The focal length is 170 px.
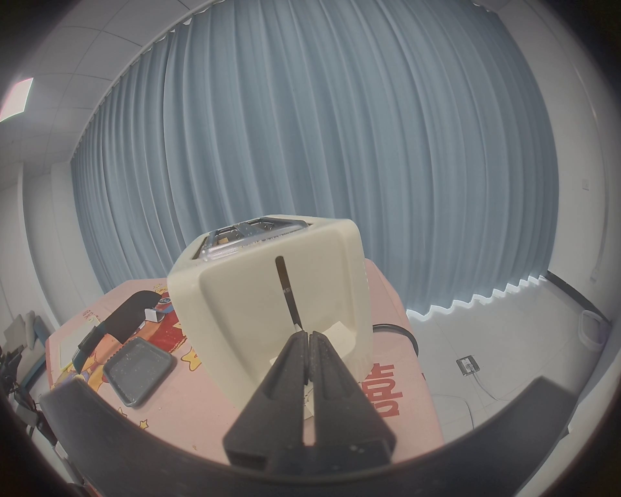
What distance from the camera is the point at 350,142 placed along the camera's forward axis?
75.9cm

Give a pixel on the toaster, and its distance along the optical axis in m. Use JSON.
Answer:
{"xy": [245, 310], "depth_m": 0.072}

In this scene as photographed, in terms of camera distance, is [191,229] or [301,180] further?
[191,229]

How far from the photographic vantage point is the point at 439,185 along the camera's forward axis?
72.3 cm

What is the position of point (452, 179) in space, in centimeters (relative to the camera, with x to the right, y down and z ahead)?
(77.6, -37.7, 70.5)

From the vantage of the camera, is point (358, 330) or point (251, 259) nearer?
point (251, 259)

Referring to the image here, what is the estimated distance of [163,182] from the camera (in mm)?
877

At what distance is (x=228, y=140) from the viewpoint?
0.792 meters

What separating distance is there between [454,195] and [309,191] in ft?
2.696

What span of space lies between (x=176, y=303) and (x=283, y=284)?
0.160 ft

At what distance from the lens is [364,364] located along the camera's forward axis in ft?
0.429

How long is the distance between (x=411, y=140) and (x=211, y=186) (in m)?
1.179

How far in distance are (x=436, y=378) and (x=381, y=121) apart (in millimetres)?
1352

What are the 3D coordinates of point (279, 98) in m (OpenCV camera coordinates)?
(-0.162, -0.787, 0.691)

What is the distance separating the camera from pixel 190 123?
753 mm

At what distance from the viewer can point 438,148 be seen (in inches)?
26.01

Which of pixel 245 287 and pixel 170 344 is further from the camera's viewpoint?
pixel 170 344

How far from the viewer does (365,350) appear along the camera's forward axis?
0.413ft
